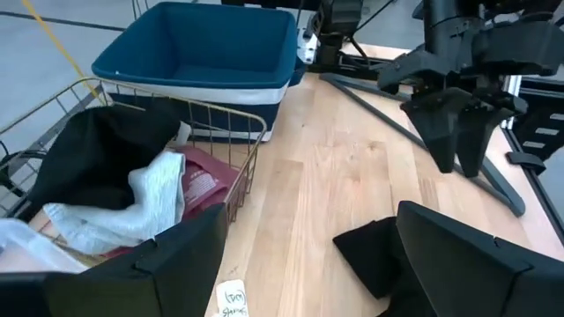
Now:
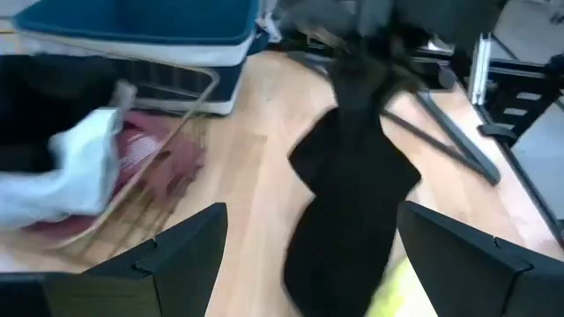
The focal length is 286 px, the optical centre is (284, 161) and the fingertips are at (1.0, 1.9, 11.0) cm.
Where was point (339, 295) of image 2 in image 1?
out of view
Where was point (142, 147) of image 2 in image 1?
[202, 183]
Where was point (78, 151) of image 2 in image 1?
[155, 193]
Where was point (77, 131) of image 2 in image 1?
[151, 174]
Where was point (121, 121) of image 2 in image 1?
[184, 162]
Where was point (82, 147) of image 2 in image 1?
[158, 189]
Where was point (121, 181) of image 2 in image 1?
[186, 213]
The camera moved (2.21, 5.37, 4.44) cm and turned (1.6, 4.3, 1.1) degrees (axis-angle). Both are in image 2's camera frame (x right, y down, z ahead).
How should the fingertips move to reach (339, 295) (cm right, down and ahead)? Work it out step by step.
Match in image 1: out of view, so can't triangulate
Estimated depth ~ 24.6 cm
Right of the camera = (x - centre x) * depth / focal length = (339 - 284) * 24.6 / 286 = 4.7 cm
Down from the camera = (y - centre y) * depth / focal length = (295 - 161) * 24.6 / 286 = 11.5 cm
Offset = (right, down, depth) - fingertips = (4.7, 11.5, 24.6) - (1.0, 1.9, 11.0) = (3.7, 9.6, 13.6) cm
Between the fingers? no
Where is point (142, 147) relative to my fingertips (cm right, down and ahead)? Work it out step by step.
Match in image 1: (202, 183)
Lens distortion: small
With the camera's turn undone = (202, 183) rotated by (-1.6, -4.3, -1.1) degrees = (178, 194)
Disparity in y = 194 - 147 = 47 px
Pixels from centre = 194 - 161 = 33 px
Depth = (focal length * move down - pixels from centre * move ahead) / disparity = (286 * 5.37 - 33 * 4.44) / 47 = (1535.82 - 146.52) / 47 = 1389.3 / 47 = 29.6 cm
Right of the camera = (x - centre x) * depth / focal length = (142 - 284) * 29.6 / 286 = -14.7 cm
Down from the camera = (y - centre y) * depth / focal length = (147 - 161) * 29.6 / 286 = -1.4 cm
Offset = (right, down, depth) - fingertips = (-14.7, -1.4, 29.6) - (1.0, 1.9, 11.0) = (-15.7, -3.3, 18.6) cm
Between the fingers? no
